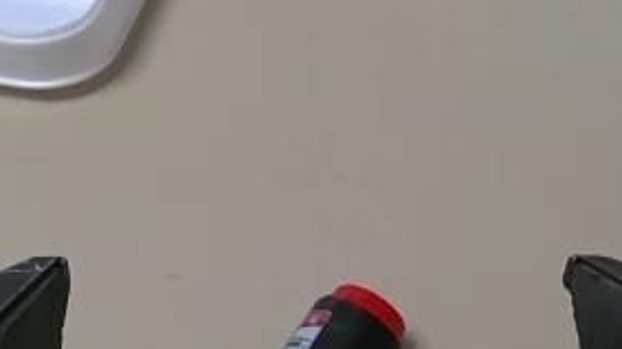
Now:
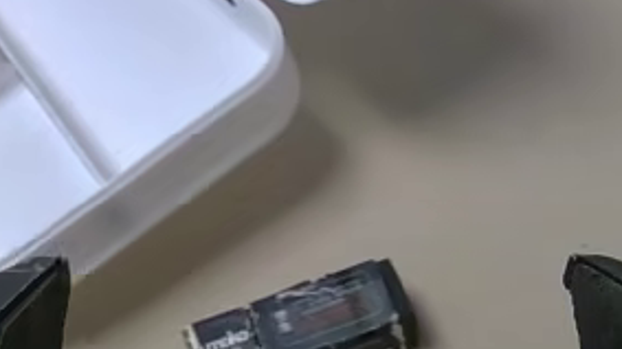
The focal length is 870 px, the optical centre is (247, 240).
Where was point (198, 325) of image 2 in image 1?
out of view
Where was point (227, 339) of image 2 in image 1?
out of view
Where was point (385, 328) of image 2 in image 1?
out of view
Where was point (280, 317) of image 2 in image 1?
out of view
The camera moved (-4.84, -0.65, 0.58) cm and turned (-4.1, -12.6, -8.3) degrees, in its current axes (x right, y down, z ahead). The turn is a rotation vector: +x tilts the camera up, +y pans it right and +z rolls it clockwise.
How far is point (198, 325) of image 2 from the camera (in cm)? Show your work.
Match in image 1: out of view, so can't triangulate
Depth ~ 16.6 cm
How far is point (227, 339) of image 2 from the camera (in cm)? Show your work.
Match in image 1: out of view, so can't triangulate
Depth ~ 16.4 cm
